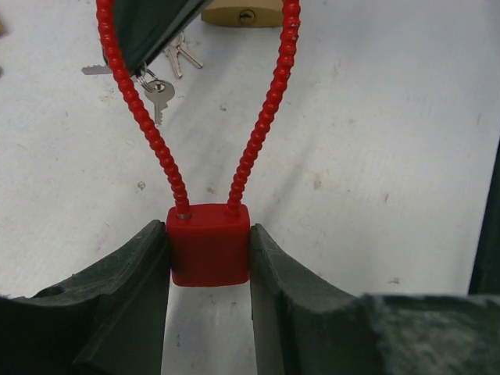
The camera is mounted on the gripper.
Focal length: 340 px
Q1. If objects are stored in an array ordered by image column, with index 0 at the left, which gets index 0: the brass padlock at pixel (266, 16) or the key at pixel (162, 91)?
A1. The key

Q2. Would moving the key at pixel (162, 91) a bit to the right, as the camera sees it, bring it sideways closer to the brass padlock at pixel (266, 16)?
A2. Yes

